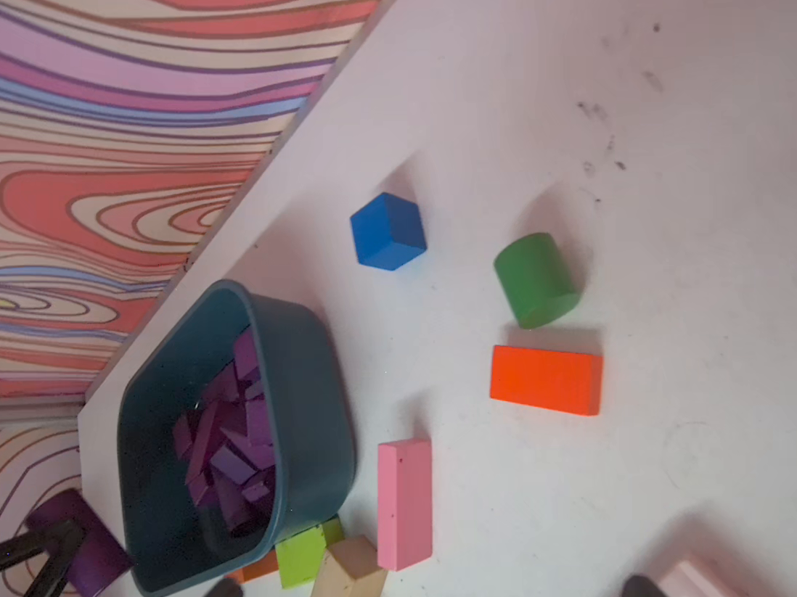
1. which way does the pink bar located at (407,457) need to move to get to the orange cube located at (538,378)? left or right?
right
2. left or right: which way does the green cylinder go to reach the pink bar?
left
3. Is the pink bar too wide for the robot's fingers, which open to 2 cm?
yes
4. in the photo, does the green cylinder have to go down or up to get to the pink bar?
down
5. Is the orange cube located at (538,378) too wide for a 4.8 cm grip?
no
